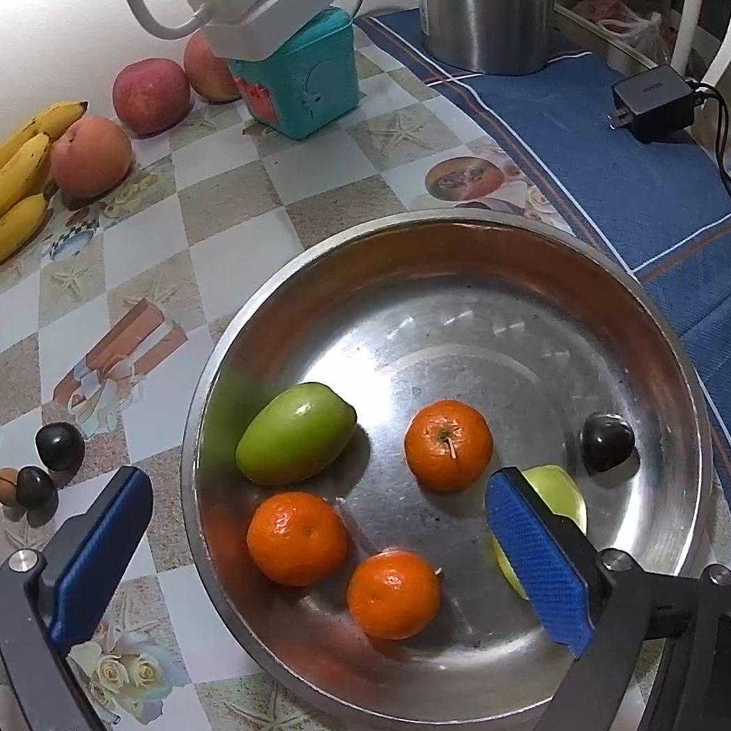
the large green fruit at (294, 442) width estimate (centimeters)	4
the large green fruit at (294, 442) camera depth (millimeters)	168
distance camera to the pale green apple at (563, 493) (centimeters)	13
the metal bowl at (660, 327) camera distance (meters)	0.15
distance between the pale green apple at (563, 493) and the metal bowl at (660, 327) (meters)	0.09
